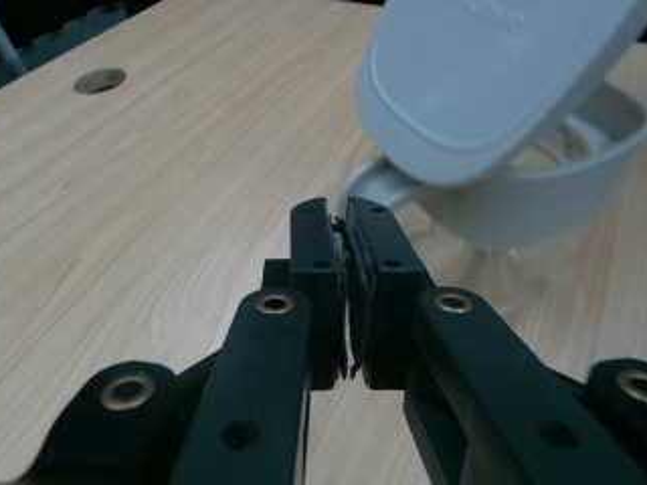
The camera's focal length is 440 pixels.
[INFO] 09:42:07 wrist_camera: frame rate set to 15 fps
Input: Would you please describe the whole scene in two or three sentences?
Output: A black two-fingered gripper reaches in from the bottom of the view, with its fingertips close together. Beyond it on the right is a pale grey container with a handle-like loop and a tilted, lid-like piece above it. They are seen over a light wood-grain table that has a round hole towards the upper left.
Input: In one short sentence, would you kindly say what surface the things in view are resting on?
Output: They are on a light wood-grain tabletop.
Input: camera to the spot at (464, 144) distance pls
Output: 4.9 inches
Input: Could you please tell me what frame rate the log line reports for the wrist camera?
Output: 15 fps
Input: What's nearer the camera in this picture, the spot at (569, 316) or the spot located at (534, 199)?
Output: the spot located at (534, 199)
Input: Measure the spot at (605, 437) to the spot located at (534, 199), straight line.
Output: 4.4 inches
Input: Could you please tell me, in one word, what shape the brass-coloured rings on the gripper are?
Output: Round
